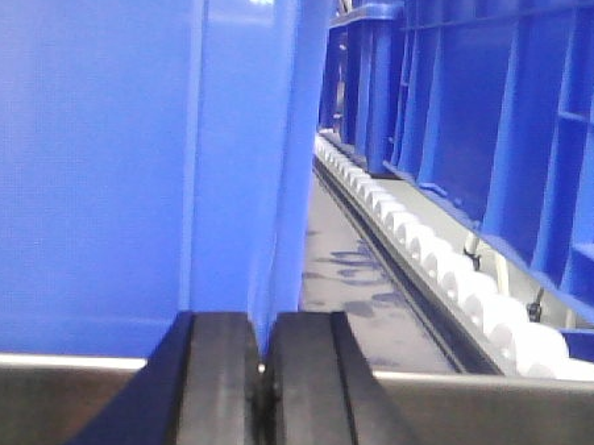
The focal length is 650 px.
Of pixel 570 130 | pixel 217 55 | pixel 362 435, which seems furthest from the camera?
pixel 570 130

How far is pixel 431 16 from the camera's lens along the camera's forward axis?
0.502 metres

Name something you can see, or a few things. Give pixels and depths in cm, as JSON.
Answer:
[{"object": "ribbed crate", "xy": [581, 145], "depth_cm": 28.4}, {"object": "light blue bin wall", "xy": [54, 117], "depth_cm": 18.0}, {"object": "white roller track", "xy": [436, 263], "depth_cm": 40.6}]

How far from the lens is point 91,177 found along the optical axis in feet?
0.609

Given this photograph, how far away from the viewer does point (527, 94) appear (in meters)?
0.338

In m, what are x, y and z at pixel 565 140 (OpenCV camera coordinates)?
(0.117, -0.037, 0.292)

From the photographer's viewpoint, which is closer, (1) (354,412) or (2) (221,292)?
(1) (354,412)

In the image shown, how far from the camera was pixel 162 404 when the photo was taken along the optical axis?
84mm

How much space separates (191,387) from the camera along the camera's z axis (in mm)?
89

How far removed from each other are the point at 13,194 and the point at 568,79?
234mm

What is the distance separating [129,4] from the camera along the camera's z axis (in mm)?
173

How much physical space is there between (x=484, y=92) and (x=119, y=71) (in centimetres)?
29.4

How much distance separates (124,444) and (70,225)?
0.419 ft

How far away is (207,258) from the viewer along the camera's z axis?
203 millimetres

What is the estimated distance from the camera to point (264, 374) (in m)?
0.094

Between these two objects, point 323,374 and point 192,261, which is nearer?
point 323,374

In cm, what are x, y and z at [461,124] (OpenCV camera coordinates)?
(11.4, -6.9, 45.5)

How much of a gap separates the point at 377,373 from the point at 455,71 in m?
0.320
